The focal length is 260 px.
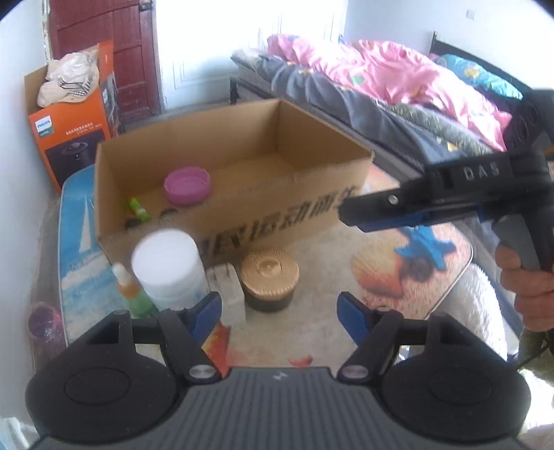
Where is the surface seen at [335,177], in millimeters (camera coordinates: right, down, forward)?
(62, -67, 278)

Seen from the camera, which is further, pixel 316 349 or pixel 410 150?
pixel 410 150

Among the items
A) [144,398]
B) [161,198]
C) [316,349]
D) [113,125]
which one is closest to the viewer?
[144,398]

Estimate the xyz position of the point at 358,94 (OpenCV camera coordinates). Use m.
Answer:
(0.229, -0.410, 0.639)

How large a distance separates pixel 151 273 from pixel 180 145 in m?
0.275

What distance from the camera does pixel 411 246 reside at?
349mm

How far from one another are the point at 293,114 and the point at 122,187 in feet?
0.998

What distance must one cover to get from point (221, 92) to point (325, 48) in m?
1.337

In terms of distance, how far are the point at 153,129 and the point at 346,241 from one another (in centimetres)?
32.4

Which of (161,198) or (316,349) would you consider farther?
(161,198)

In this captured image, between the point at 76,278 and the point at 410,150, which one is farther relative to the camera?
the point at 410,150

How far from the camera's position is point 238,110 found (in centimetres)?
38.7

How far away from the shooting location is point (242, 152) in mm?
450

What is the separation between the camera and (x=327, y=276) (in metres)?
0.306

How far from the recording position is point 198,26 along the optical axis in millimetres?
1398

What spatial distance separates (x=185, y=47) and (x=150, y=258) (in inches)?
80.87

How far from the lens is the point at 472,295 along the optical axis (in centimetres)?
29.8

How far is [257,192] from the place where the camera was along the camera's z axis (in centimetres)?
23.0

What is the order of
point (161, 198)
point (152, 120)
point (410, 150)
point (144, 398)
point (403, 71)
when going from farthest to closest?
point (152, 120)
point (403, 71)
point (410, 150)
point (161, 198)
point (144, 398)

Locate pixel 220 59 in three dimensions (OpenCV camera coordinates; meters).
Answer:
(-0.477, -1.430, 1.689)

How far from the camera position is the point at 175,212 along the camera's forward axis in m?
0.351

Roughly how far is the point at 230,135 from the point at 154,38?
176.2cm

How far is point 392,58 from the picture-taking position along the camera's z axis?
990 mm
